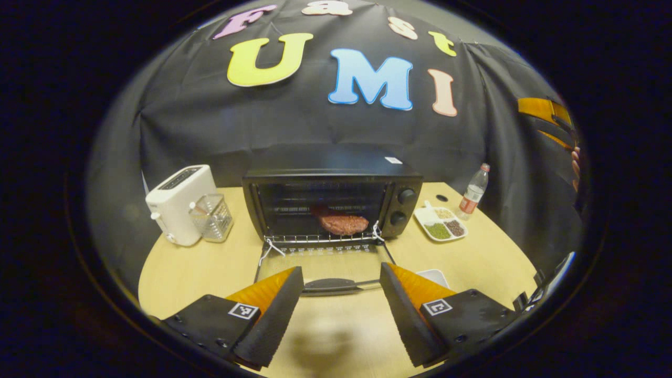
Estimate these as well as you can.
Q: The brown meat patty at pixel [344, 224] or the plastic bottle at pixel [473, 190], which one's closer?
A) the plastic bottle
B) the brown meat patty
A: B)
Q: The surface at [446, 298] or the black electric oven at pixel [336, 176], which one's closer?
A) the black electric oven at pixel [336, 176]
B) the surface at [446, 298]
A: B)
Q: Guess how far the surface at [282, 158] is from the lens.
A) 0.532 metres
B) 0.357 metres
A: B)
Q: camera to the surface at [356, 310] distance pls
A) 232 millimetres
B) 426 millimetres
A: A)
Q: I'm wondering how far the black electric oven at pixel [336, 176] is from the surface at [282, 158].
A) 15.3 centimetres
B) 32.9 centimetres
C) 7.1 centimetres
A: A)
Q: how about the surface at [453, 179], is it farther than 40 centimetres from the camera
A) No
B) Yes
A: B)
